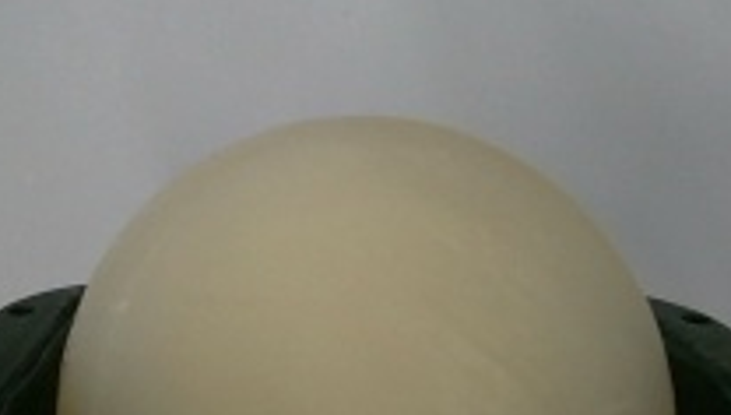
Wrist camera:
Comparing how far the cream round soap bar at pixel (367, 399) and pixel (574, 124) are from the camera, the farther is pixel (574, 124).
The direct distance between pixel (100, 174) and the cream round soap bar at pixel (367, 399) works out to 4.1 inches.
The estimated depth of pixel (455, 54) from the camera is 6.3 inches.
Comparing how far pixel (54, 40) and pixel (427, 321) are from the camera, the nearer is pixel (427, 321).
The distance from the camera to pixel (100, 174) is 6.0 inches.
